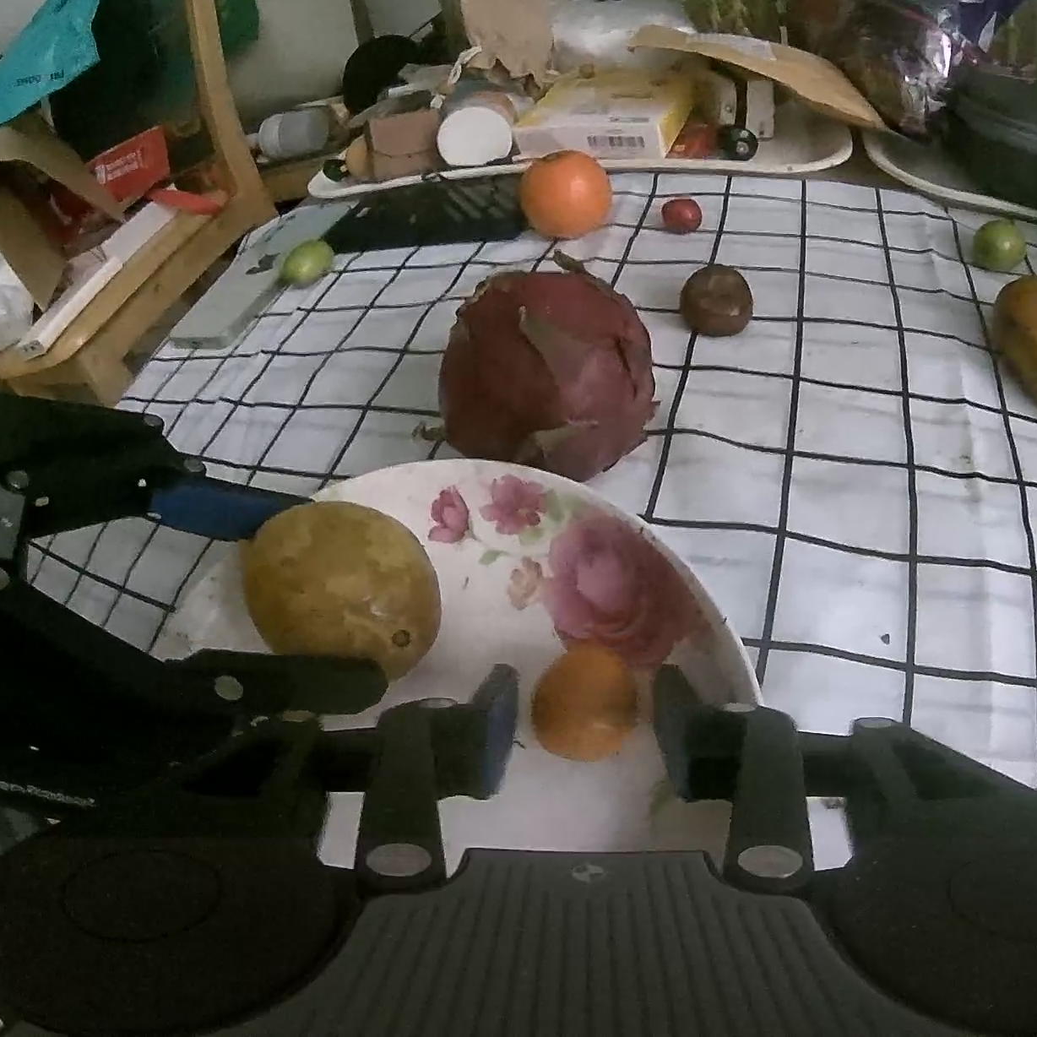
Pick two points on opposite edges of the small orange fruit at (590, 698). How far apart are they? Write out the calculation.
Real size ≈ 2.9 cm
Endpoints: (551, 752), (620, 658)
Apparent size = √((620 - 551)² + (752 - 658)²) = 117 px
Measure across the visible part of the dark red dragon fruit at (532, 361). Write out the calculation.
Real size ≈ 6.9 cm
Endpoints: (448, 343), (656, 389)
Apparent size = √((656 - 448)² + (389 - 343)²) = 213 px
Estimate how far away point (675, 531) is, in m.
0.21
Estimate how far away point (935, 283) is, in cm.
26.7
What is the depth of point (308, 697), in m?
0.14
